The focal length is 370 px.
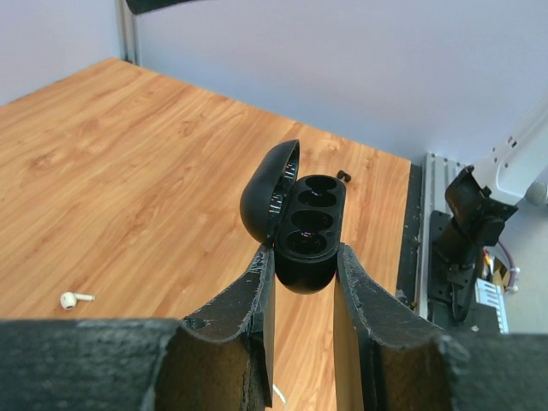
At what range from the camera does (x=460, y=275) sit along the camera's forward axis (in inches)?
20.85

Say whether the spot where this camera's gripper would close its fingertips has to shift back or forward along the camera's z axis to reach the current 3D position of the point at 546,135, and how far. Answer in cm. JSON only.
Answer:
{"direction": "forward", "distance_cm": 24.9}

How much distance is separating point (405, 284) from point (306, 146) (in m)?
0.335

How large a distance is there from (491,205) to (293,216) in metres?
0.420

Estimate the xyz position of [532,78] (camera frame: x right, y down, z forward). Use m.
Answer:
(0.483, -0.239, 0.646)

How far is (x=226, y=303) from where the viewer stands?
89mm

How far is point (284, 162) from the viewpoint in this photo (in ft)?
0.465

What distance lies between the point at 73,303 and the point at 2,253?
11.7 centimetres

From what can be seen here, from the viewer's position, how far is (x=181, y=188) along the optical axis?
588 mm

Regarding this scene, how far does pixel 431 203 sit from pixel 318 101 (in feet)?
1.098

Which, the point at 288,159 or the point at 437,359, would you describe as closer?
the point at 437,359

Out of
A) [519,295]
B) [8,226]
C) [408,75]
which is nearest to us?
[8,226]

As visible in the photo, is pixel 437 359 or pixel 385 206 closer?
pixel 437 359

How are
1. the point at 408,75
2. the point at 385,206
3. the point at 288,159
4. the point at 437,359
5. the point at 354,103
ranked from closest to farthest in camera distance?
the point at 437,359
the point at 288,159
the point at 385,206
the point at 408,75
the point at 354,103

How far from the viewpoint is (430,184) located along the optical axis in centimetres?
71.2

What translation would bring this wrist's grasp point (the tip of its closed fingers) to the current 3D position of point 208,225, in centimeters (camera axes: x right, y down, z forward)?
(-10.6, 1.0, 39.2)

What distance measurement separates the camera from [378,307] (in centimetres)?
8.3

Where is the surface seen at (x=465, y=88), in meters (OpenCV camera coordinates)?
(0.379, -0.232, 0.698)

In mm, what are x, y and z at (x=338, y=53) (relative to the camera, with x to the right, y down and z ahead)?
(132, -309, 744)

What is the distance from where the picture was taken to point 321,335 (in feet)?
1.441

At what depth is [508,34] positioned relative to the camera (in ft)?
2.035

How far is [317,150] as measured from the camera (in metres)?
0.730

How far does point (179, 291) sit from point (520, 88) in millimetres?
701

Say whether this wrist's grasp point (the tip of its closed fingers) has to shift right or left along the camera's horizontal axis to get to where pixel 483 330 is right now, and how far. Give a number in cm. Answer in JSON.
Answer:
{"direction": "right", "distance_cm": 26.8}

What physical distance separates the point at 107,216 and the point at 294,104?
0.485 m

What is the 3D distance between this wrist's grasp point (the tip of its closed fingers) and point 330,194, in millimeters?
26

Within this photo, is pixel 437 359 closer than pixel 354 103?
Yes
